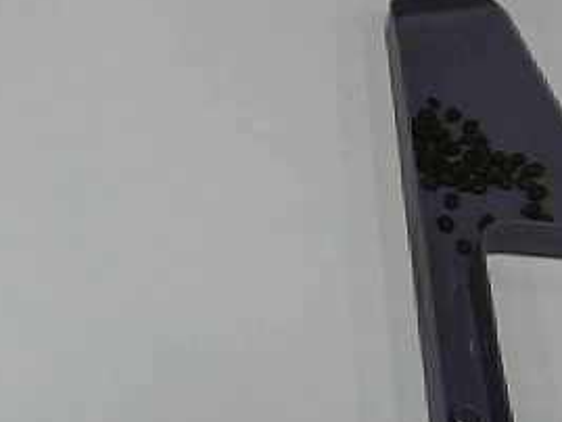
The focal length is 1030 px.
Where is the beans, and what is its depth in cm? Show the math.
Position in the image: (481, 168)
Edge pixels: (411, 129), (546, 221)
Apparent size = √((546 − 411)² + (221 − 129)²) = 163 px
Actual size ≈ 8.0 cm
Distance = focal length × actual size ÷ apparent size = 1030 × 8.0 ÷ 163 = 50.6 cm
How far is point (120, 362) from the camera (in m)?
0.442
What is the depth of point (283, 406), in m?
0.431
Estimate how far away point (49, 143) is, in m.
0.528
